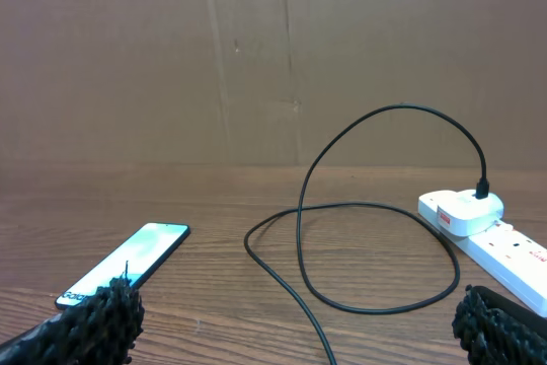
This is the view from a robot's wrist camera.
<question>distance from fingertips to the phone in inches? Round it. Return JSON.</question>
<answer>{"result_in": 15}</answer>
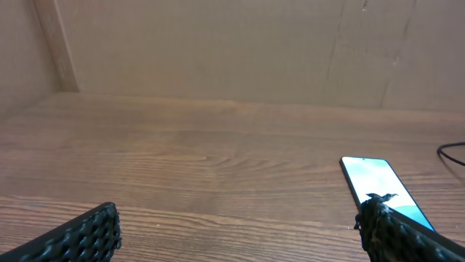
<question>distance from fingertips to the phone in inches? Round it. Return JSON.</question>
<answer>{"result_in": 13}</answer>
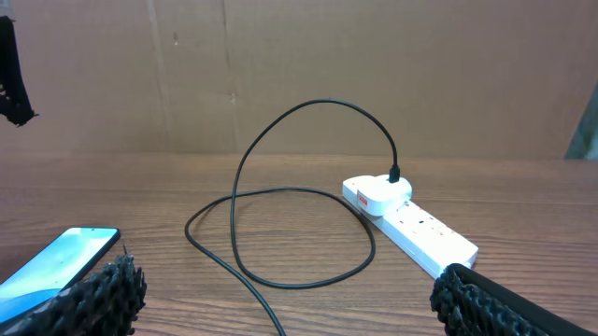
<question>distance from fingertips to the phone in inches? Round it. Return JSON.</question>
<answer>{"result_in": 15}</answer>
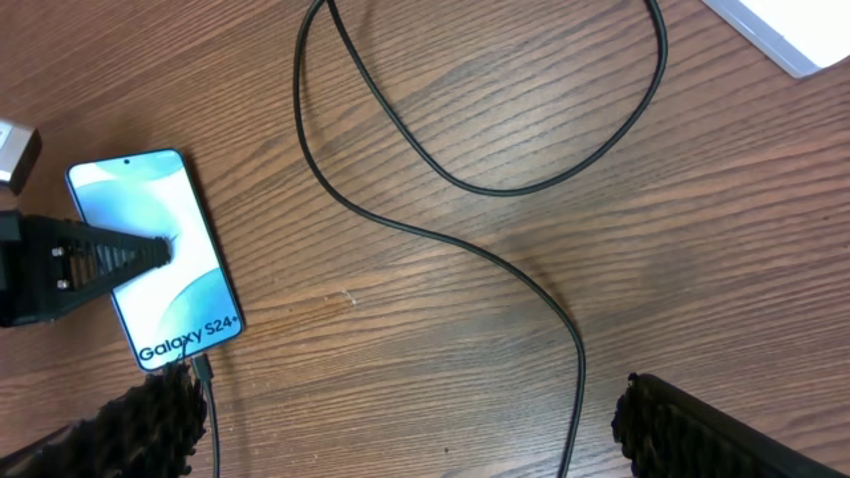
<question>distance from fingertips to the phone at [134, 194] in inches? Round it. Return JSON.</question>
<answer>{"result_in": 13}</answer>
